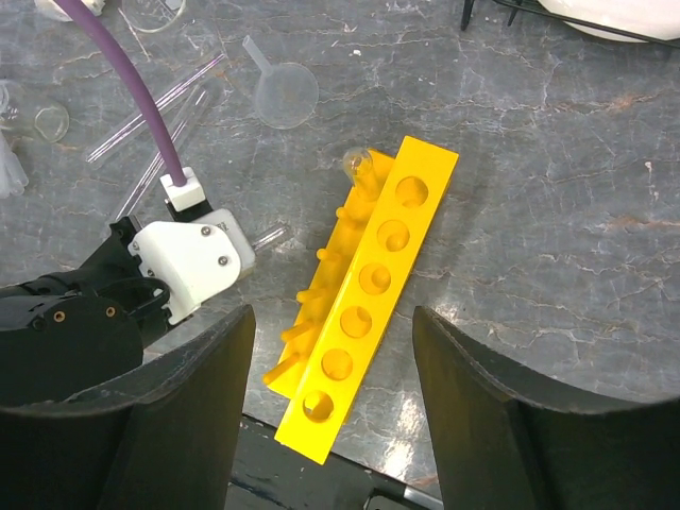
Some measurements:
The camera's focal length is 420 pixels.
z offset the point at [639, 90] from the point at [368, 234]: 2.3 inches.
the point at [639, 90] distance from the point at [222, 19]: 15.0 inches.
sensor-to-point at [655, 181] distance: 13.3 inches.
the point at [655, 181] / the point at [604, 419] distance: 15.0 inches.
